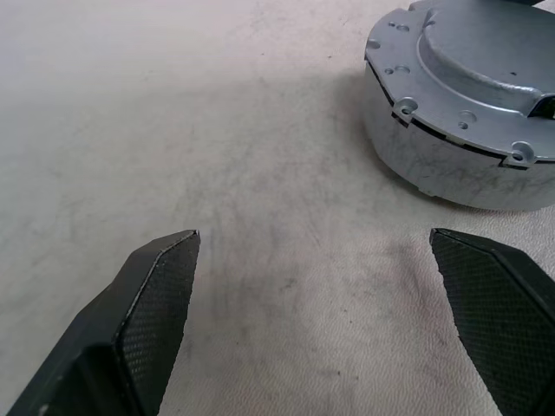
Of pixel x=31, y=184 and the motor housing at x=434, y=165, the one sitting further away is pixel x=31, y=184.
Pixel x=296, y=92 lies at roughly 14.4 centimetres from the camera.
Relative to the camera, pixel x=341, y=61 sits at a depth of 15.3 centimetres.
